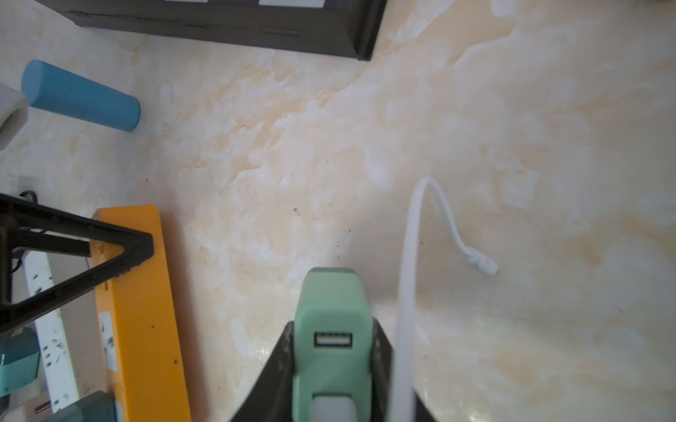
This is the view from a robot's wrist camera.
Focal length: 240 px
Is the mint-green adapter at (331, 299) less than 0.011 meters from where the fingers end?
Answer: No
